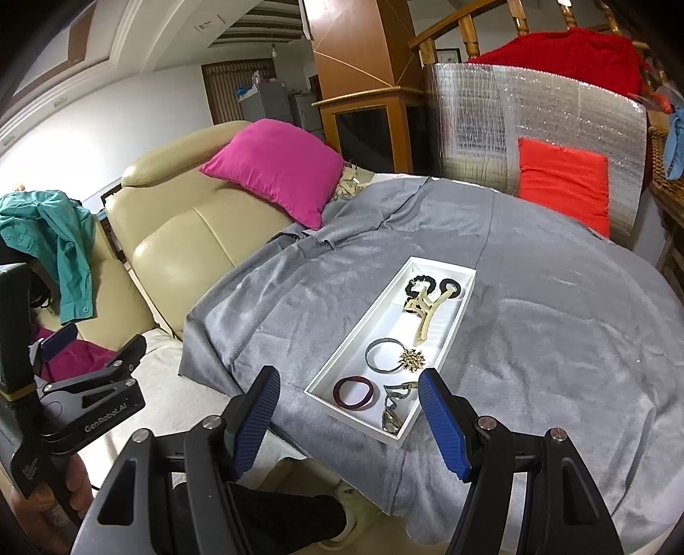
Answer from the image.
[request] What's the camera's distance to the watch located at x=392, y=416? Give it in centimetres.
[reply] 30.0 centimeters
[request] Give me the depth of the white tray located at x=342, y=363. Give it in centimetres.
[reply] 38.2 centimeters
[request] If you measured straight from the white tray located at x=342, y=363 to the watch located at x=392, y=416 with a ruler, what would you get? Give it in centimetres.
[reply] 11.5 centimeters
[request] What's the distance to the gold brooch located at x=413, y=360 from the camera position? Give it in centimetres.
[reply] 36.7 centimeters
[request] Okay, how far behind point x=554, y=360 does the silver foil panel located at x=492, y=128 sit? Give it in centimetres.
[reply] 50.3 centimeters
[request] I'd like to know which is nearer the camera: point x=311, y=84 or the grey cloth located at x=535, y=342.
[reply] the grey cloth located at x=535, y=342
